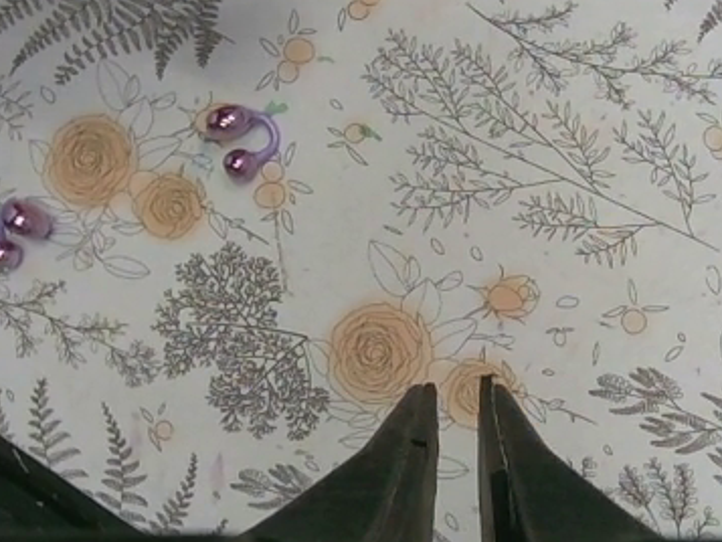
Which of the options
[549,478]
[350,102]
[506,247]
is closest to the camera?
[549,478]

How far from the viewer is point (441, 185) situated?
0.312 metres

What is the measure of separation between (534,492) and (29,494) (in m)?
0.295

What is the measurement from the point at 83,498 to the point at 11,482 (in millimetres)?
32

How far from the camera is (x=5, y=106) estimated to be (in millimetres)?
361

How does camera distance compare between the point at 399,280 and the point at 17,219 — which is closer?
the point at 399,280

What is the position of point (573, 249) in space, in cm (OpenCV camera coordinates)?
(8.1, -0.8, 29.6)

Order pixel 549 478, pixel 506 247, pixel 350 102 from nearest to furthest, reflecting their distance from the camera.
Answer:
1. pixel 549 478
2. pixel 506 247
3. pixel 350 102

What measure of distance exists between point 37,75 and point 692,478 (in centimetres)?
31.3

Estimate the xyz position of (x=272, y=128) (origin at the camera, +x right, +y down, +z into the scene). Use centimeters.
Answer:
(-3.5, -5.7, 33.1)

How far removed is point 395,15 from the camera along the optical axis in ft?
1.072

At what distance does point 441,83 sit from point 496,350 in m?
0.108

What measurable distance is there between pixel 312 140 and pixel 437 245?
0.221 ft

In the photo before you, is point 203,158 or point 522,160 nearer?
point 522,160

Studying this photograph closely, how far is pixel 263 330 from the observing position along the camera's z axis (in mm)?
320

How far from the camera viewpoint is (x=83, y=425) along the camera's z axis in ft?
1.086

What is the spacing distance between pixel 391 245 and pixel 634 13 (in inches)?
5.20

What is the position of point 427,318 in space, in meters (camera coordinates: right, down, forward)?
(0.026, 0.018, 0.306)

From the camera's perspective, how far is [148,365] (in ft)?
1.079

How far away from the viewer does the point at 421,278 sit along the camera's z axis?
12.14 inches

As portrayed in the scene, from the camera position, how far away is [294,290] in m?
0.319

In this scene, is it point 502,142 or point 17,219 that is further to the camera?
point 17,219

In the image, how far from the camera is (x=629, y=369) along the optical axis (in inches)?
11.23
